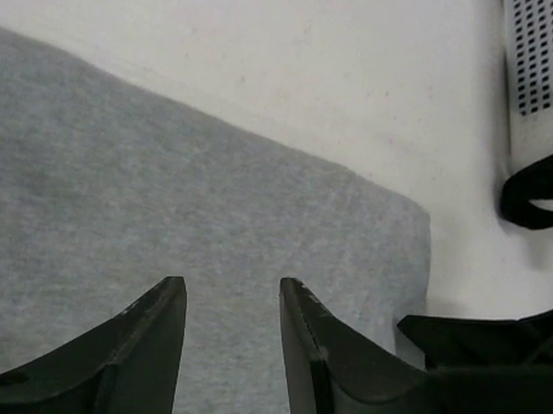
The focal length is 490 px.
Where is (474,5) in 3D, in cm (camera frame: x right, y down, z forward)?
(22.1, -22.6, 57.7)

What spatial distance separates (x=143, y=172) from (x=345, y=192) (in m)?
0.167

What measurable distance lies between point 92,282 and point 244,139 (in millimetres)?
129

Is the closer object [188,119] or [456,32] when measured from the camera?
[188,119]

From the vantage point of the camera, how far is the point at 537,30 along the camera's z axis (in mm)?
588

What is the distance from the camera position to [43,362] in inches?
3.19

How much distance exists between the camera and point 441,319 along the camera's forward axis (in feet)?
1.237

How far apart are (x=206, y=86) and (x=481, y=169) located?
1.199 feet

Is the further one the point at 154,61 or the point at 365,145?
the point at 365,145

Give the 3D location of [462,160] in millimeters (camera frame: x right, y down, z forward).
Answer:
(188, -46, 512)

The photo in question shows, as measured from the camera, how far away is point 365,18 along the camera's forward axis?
1.361 ft

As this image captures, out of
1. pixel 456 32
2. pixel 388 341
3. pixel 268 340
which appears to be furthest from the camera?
pixel 456 32

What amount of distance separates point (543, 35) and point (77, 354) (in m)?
0.638

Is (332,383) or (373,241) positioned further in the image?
(373,241)

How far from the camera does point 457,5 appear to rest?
54.6 cm

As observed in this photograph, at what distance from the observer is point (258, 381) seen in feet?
0.937

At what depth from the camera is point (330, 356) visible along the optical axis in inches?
3.30

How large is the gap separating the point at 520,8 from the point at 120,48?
0.542m

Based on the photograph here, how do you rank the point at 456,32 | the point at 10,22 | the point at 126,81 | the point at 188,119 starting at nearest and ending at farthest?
1. the point at 10,22
2. the point at 126,81
3. the point at 188,119
4. the point at 456,32

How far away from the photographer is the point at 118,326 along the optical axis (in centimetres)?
10.0

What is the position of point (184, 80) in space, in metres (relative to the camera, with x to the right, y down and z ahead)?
(-0.051, -0.071, 0.277)

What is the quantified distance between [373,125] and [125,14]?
0.218 m

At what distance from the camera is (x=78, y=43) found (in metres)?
0.234
